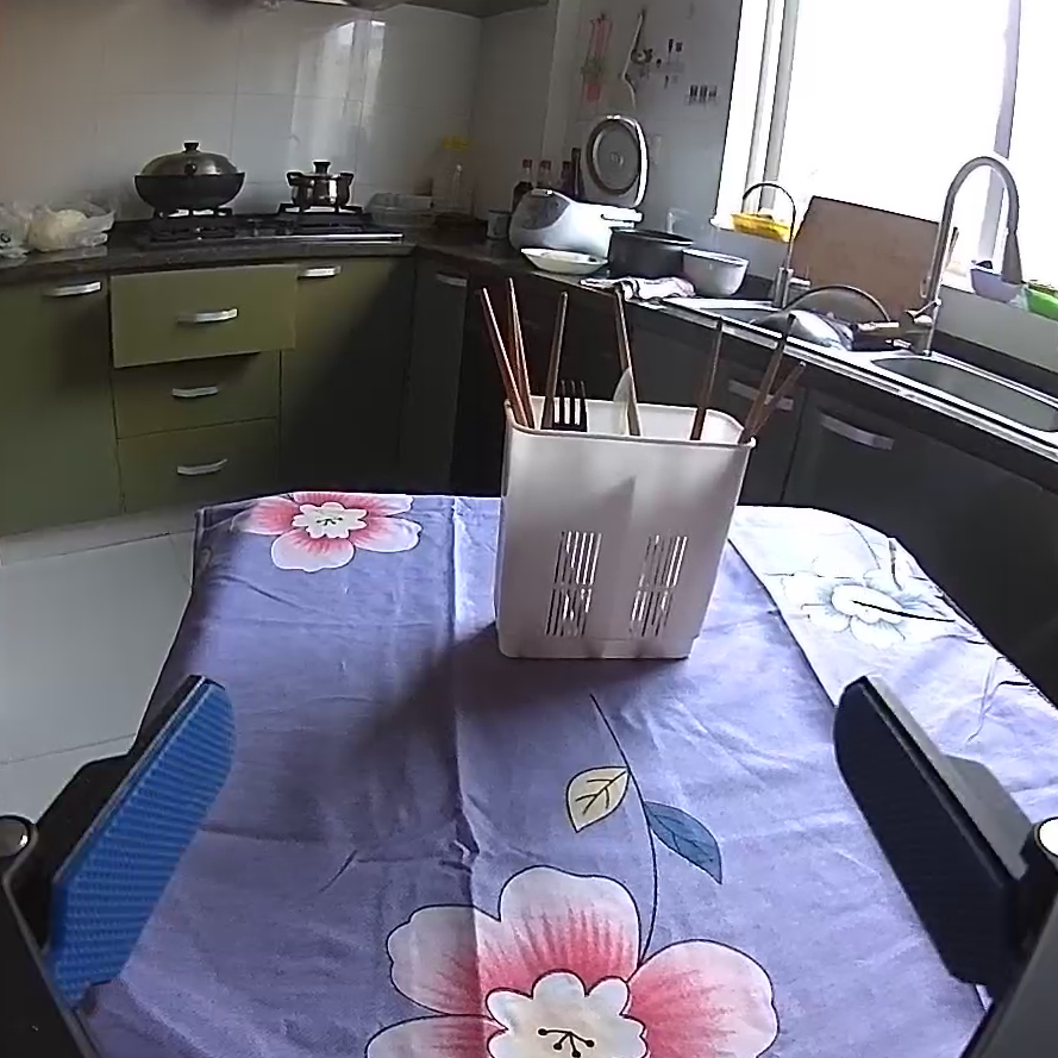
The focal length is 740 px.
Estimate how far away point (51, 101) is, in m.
1.603
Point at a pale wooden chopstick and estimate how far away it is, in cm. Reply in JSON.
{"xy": [740, 436], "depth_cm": 43.7}
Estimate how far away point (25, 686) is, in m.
1.239
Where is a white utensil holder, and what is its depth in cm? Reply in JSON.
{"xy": [614, 526], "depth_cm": 42.5}
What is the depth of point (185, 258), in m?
1.558
